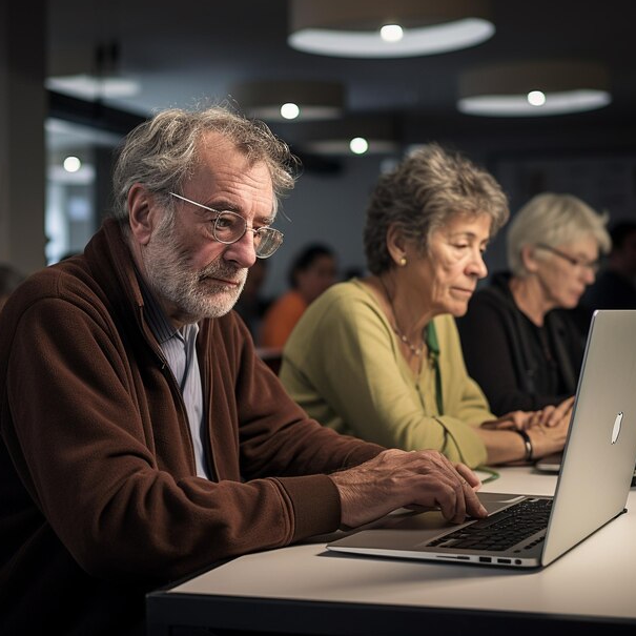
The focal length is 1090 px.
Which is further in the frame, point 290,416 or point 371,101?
point 371,101

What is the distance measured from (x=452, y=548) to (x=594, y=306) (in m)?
5.19

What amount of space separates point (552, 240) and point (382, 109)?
8.34 m

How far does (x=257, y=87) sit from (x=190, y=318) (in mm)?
6846

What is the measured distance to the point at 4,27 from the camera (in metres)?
5.52

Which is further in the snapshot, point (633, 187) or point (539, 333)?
point (633, 187)

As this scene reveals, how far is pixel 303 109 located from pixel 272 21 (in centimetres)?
89

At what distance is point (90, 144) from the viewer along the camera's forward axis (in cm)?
1292

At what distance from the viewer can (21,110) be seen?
5.62m

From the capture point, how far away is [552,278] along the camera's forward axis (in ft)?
11.9

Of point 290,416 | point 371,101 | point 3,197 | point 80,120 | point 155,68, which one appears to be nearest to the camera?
point 290,416

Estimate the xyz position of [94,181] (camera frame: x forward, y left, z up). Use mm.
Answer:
(13196, 2698, 1646)

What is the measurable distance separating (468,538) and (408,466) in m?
0.21

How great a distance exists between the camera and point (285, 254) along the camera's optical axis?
45.5ft

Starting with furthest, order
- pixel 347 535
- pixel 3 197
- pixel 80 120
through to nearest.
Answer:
pixel 80 120 → pixel 3 197 → pixel 347 535

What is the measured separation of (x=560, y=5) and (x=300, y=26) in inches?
121

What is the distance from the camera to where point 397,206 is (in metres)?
2.73

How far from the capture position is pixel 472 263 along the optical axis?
270cm

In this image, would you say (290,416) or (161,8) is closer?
(290,416)

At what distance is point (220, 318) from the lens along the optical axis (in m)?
2.07

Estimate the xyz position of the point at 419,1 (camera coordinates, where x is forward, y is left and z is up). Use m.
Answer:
(4.57, -0.43, 1.32)

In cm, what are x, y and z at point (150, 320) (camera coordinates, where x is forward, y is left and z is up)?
(186, 28, 0)

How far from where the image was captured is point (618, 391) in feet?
5.19
